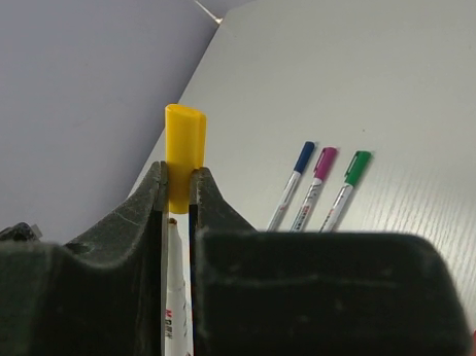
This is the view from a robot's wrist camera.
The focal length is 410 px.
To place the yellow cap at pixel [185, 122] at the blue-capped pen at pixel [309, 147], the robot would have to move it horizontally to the right in the image.
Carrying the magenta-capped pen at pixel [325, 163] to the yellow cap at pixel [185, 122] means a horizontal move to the left in the frame.
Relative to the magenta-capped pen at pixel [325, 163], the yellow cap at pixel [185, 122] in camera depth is closer.
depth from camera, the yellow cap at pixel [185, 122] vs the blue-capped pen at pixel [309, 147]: closer
